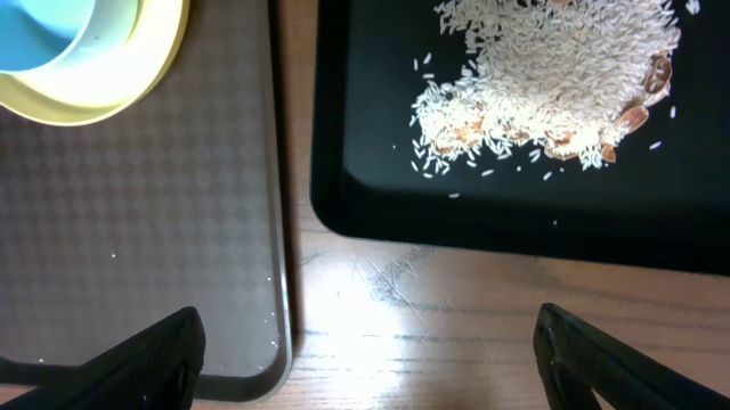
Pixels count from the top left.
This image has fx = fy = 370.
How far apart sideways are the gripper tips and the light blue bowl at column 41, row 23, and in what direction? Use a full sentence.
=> Compared with the fingertips, the light blue bowl at column 41, row 23 sits off to the side by 222 mm left.
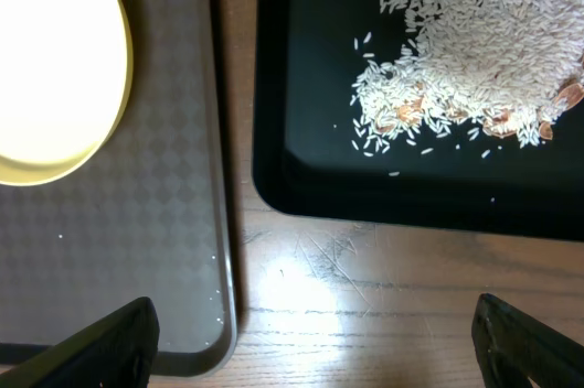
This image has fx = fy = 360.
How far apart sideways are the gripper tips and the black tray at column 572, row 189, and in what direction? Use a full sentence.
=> Compared with the fingertips, the black tray at column 572, row 189 sits off to the side by 164 mm right.
